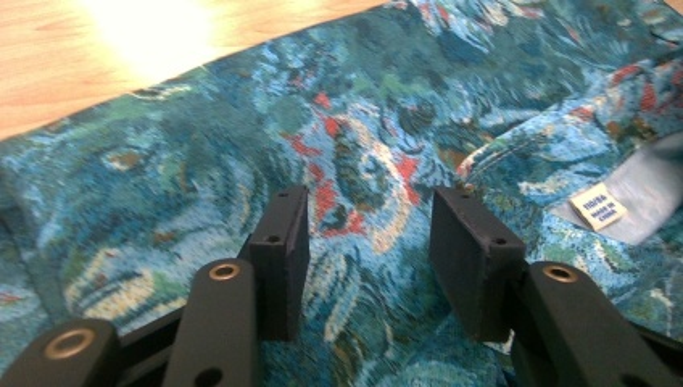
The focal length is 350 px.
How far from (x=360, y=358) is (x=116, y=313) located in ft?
0.253

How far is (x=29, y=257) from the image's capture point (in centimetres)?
11.5

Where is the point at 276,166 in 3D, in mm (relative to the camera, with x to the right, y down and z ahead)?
(-25, -10, 134)

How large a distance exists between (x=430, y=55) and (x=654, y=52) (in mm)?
154

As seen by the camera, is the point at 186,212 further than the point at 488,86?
No

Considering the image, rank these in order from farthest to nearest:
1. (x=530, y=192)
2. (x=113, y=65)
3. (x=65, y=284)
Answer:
(x=113, y=65), (x=530, y=192), (x=65, y=284)

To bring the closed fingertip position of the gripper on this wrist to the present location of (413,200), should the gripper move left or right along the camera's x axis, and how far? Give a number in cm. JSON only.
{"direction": "right", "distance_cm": 1.9}

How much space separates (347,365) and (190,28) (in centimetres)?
19.9

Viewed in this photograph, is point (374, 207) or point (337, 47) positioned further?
point (337, 47)

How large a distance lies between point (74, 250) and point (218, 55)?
125 millimetres

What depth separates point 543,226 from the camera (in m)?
0.125

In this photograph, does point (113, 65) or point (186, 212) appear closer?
point (186, 212)

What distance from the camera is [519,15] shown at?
0.720 ft

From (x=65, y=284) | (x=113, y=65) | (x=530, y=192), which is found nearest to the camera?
(x=65, y=284)

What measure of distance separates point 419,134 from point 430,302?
0.271ft

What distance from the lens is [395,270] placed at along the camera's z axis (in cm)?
12.2

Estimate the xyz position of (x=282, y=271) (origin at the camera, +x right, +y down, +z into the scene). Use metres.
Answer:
(-0.012, 0.016, 0.074)

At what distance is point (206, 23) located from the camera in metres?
0.207

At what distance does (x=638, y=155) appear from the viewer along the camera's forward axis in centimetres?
16.0

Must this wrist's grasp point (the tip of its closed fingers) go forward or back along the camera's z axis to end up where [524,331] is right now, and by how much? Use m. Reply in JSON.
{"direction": "back", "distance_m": 0.045}

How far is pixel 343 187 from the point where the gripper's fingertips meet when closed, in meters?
0.027

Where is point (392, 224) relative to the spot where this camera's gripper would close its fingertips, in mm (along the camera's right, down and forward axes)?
(10, 4, 19)

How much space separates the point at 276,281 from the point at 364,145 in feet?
0.288

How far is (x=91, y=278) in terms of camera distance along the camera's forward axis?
0.111 meters

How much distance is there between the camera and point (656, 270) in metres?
0.116

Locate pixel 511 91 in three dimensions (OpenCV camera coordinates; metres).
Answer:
(0.092, -0.056, 0.189)

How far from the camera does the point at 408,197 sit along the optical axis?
14.0 cm
